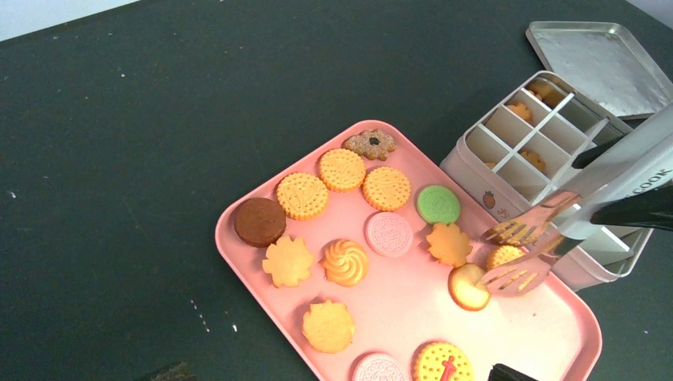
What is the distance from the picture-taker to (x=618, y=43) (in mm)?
539

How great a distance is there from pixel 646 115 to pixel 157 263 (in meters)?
0.61

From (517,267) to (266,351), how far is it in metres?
0.20

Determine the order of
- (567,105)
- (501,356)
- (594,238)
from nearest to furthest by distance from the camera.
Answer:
(501,356) → (594,238) → (567,105)

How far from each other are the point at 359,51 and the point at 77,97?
0.32m

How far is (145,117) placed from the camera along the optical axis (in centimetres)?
35.0

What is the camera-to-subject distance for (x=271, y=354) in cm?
26.6

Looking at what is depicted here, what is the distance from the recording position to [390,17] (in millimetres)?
486

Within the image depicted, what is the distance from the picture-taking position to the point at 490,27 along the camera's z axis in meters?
0.51

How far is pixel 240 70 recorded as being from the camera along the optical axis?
1.310ft

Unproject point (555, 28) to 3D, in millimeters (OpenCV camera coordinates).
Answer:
(334, -255, 529)

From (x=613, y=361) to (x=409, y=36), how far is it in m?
0.43

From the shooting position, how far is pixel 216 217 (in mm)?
312

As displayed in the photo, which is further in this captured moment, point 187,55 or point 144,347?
point 187,55

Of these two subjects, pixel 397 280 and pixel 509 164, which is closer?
pixel 397 280

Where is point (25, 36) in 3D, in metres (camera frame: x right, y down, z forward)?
(-0.348, -0.174, 0.380)

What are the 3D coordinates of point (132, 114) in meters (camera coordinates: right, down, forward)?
(-0.212, -0.080, 0.350)

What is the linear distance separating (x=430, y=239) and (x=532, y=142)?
0.16 m

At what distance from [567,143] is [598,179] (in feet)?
0.62

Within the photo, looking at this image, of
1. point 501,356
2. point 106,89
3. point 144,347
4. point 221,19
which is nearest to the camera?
point 144,347

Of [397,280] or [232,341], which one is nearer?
[232,341]

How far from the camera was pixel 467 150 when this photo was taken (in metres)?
0.33

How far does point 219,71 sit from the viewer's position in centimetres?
39.4
